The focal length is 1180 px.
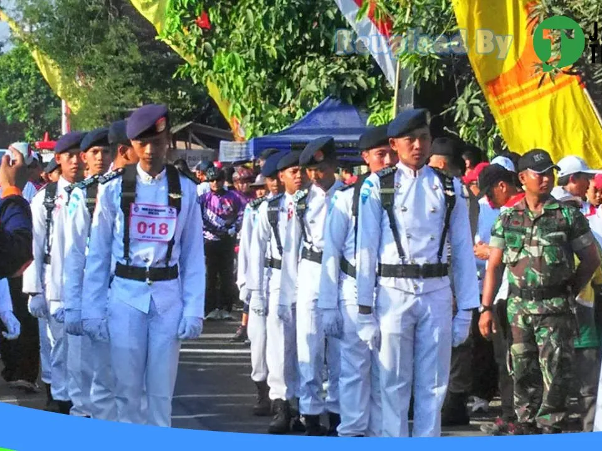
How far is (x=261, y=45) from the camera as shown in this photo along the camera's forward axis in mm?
7491

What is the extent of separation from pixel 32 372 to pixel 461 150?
3353 mm

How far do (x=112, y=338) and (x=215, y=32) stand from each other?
2.65 meters

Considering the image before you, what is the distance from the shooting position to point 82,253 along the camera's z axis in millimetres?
5689

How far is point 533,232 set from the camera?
6.03 meters

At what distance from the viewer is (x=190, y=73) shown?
7078mm

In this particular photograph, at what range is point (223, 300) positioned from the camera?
12.2 meters

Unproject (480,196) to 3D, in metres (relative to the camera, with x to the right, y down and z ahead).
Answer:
(1.07, -0.17, 7.07)

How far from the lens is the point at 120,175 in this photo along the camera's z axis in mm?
5510

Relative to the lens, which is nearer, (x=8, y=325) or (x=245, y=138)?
(x=8, y=325)

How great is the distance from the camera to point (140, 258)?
5.43 metres

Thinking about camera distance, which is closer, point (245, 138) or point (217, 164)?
point (245, 138)

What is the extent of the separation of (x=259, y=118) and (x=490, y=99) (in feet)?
5.99

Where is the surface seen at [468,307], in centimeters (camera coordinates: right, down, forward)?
(80, 39, 567)

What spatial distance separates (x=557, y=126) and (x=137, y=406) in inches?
129

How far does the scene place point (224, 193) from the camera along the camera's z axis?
39.4ft

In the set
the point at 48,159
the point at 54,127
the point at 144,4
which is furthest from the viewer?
the point at 48,159

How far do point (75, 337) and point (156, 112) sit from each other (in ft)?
5.57

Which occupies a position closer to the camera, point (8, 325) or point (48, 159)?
point (8, 325)

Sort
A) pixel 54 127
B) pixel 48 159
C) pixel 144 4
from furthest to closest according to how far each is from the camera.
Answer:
1. pixel 48 159
2. pixel 54 127
3. pixel 144 4

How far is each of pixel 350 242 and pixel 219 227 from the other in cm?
580

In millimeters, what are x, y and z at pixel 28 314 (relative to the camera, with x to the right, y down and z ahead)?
(-1939, 636, 8402)

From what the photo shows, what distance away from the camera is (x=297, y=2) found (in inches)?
289
